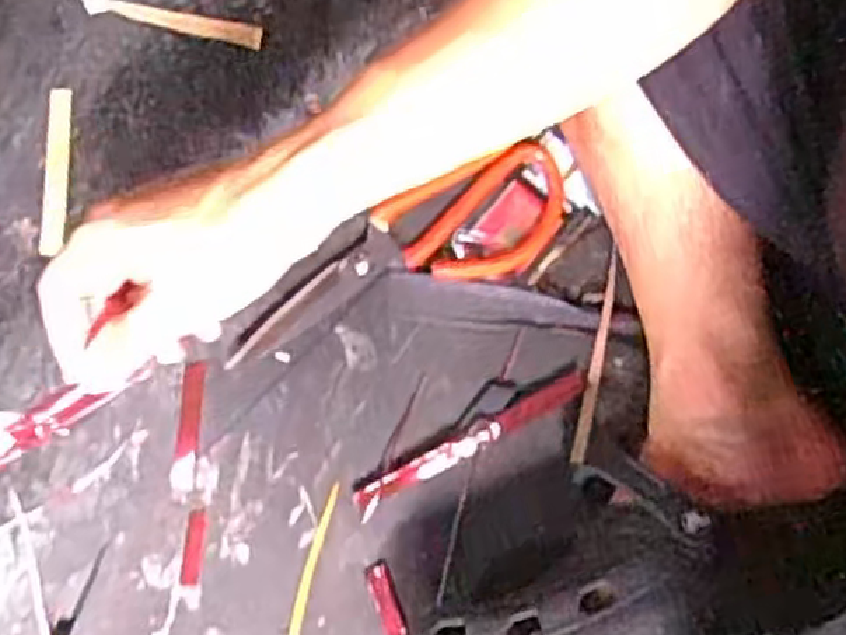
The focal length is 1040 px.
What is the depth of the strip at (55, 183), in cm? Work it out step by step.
Opposite edges: (63, 88), (50, 256)
Real size ≈ 10.0 cm
Apparent size = √((63 − 50)² + (256 − 88)²) = 169 px
Distance from the camera = focal length × real size / apparent size = 1040 × 10.0 / 169 = 61.5 cm
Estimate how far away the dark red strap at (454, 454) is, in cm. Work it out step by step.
Opposite edges: (357, 504), (582, 374)
Real size ≈ 14.9 cm
Apparent size = √((582 − 357)² + (504 − 374)²) = 260 px
Distance from the camera = focal length × real size / apparent size = 1040 × 14.9 / 260 = 59.6 cm
